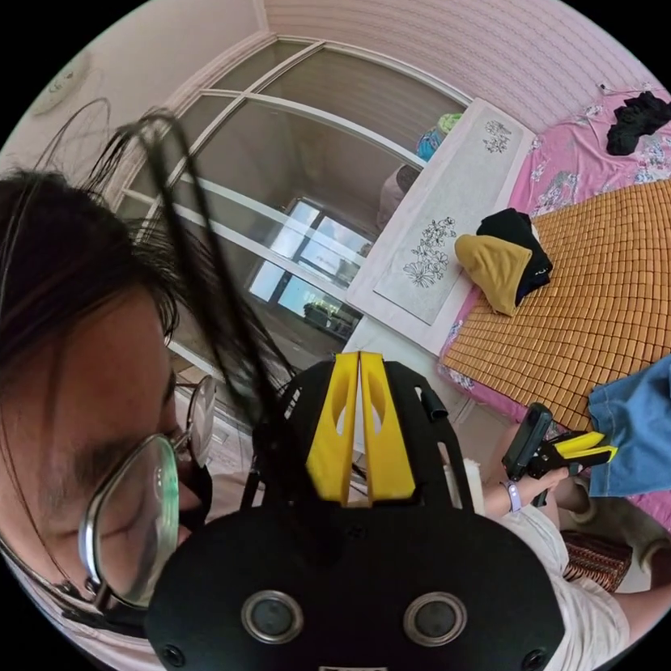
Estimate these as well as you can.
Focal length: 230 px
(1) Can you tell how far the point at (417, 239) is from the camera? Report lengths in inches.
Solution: From where the picture was taken, the point at (417, 239) is about 42.0 in away.
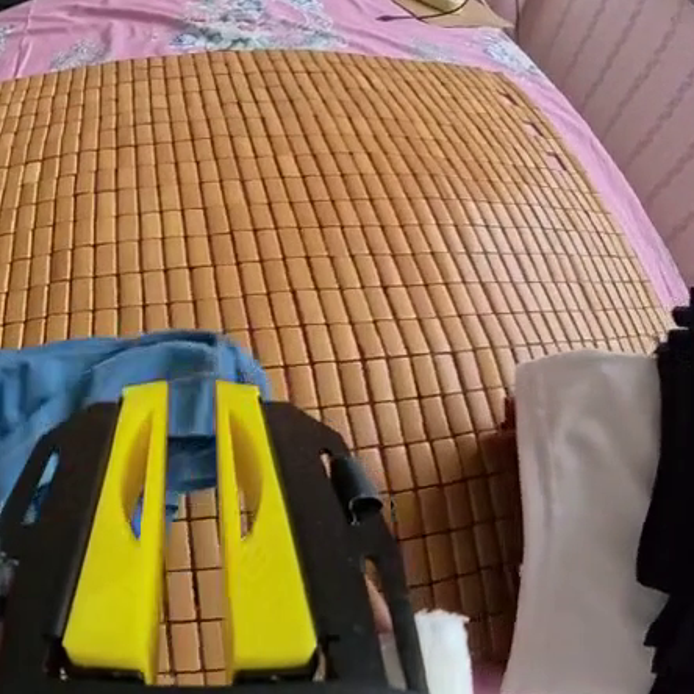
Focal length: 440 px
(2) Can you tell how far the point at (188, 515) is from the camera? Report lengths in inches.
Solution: From where the picture was taken, the point at (188, 515) is about 12.5 in away.
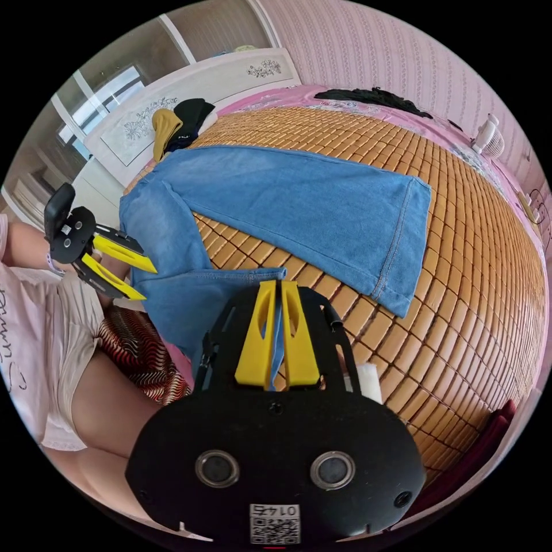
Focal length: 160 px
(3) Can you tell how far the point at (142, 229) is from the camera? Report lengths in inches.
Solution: From where the picture was taken, the point at (142, 229) is about 12.9 in away.
